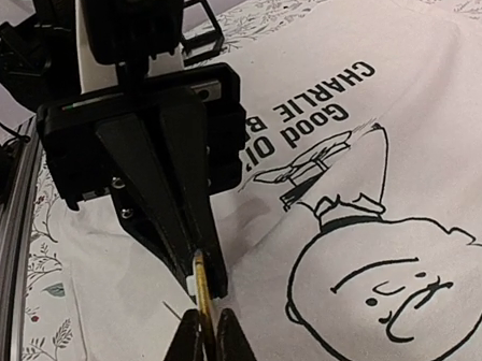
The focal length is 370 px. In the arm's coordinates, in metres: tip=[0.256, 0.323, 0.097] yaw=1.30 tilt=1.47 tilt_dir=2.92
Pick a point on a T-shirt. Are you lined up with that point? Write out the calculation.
T-shirt: pixel (382, 233)
Going straight down, the gripper lands: below the image
Gap right in the image ~ 0.069 m
Gap up in the image ~ 0.077 m
Image right, in the arm's axes = (cos(yaw), sin(yaw)) = (cos(1.30), sin(1.30)) = (0.267, 0.964)
Image up, in the arm's axes = (-sin(yaw), cos(yaw)) = (-0.964, 0.267)
Move = gap right * image right + gap up * image up = 0.069 * (0.267, 0.964) + 0.077 * (-0.964, 0.267) = (-0.056, 0.087) m
New position = tip + move = (0.256, 0.323) + (-0.056, 0.087) = (0.200, 0.410) m
Length of the move = sqrt((-0.056)**2 + 0.087**2) = 0.103 m
Lined up (within 0.02 m)? 0.103 >= 0.02, so no
